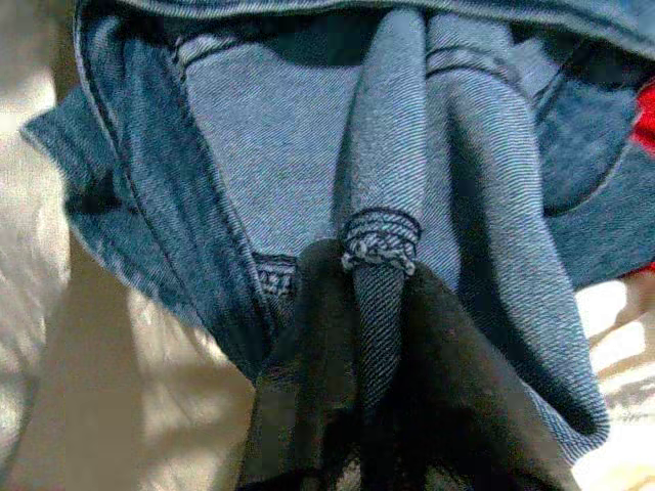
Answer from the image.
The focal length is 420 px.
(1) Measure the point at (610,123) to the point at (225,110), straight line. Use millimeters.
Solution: 119 mm
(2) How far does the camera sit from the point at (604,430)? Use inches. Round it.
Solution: 3 in
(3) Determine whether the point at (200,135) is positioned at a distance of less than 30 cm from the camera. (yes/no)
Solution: yes
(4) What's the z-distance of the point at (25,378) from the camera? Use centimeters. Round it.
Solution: 14 cm
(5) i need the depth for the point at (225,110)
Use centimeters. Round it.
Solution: 13 cm
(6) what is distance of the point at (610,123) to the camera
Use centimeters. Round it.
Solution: 13 cm
